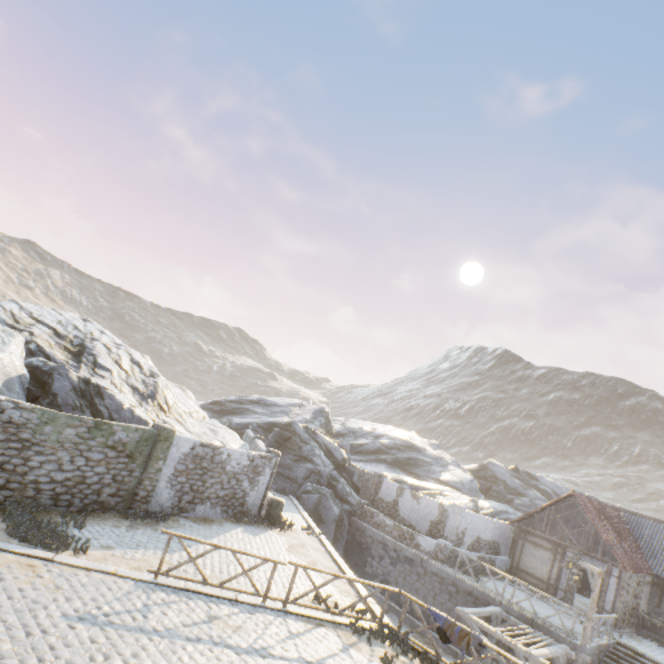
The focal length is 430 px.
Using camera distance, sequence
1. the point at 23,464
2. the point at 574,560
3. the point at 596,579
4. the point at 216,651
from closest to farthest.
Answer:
the point at 216,651, the point at 23,464, the point at 596,579, the point at 574,560

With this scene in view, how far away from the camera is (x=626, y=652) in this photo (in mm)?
18004

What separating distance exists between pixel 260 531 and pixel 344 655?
330 inches

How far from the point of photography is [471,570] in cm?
2047

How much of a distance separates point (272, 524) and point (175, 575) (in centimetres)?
886

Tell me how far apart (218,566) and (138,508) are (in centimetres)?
401

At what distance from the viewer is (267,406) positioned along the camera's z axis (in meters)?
37.9

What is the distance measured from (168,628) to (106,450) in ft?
22.8

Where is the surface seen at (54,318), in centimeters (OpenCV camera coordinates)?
(-1534, -61, 2335)

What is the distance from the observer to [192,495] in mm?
16226

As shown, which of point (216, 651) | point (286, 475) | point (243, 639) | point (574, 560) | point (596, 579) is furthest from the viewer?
point (286, 475)

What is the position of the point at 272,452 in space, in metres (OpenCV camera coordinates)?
(-2.78, 5.76, 19.46)

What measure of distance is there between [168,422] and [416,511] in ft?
50.5

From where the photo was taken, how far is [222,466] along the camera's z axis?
56.4 feet

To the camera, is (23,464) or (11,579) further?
(23,464)

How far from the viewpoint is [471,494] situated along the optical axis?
37.1 metres

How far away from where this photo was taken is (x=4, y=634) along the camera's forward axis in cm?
680

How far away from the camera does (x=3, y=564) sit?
8.83 m

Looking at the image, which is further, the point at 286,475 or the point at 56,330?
the point at 286,475

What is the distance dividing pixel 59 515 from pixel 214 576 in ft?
16.9

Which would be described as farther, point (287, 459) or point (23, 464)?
point (287, 459)

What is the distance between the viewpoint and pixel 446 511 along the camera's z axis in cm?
2384

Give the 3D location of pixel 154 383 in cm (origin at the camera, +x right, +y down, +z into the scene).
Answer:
(-1012, 308, 2385)
